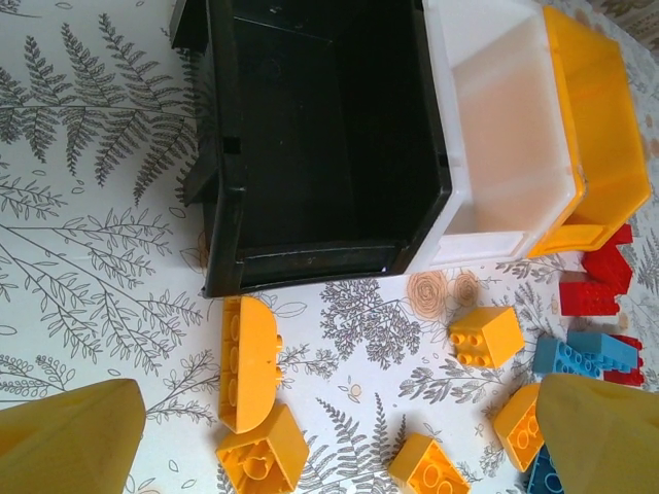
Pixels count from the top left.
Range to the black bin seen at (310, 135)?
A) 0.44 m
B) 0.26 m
B)
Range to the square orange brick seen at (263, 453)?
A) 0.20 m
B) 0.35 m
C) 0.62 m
A)
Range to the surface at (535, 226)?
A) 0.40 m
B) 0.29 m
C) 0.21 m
B)
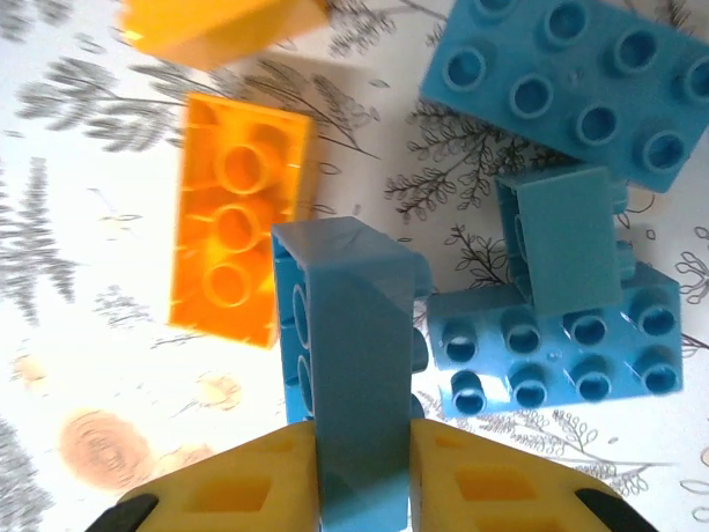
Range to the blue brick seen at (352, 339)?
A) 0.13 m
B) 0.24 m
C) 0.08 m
C)
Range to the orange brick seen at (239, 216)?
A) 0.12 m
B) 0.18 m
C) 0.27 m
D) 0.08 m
A)
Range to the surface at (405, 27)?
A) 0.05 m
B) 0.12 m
B)
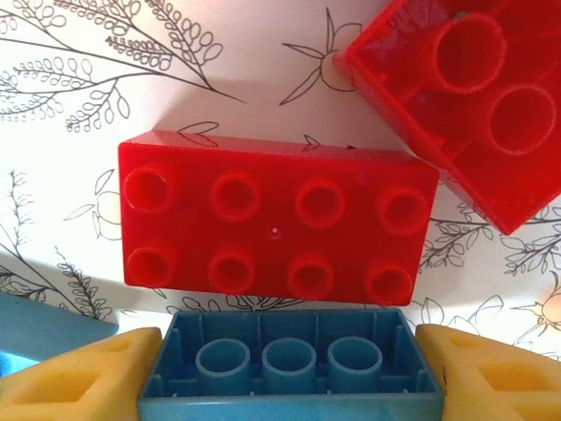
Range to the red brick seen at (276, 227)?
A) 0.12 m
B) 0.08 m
B)
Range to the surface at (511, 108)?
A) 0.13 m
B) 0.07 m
B)
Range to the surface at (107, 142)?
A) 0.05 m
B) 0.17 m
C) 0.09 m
C)
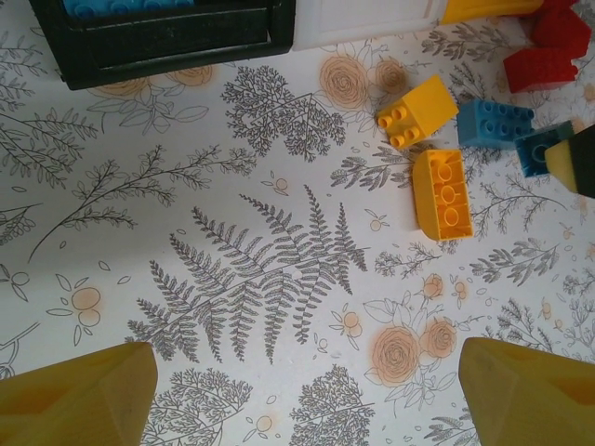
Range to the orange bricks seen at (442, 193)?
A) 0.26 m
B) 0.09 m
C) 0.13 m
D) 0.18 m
A)
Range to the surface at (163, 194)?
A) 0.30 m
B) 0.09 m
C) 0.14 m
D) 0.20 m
D)
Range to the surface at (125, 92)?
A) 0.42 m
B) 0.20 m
B)
